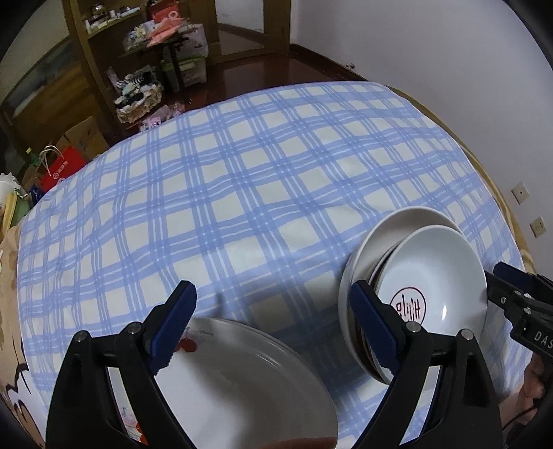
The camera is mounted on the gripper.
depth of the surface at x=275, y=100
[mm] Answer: That's 291 millimetres.
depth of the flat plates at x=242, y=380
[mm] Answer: That's 134 millimetres.
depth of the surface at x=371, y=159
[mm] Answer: That's 238 millimetres.
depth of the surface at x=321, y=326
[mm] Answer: That's 156 millimetres.
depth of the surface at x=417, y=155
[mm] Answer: That's 246 millimetres.
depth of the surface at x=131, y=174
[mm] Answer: That's 233 millimetres.
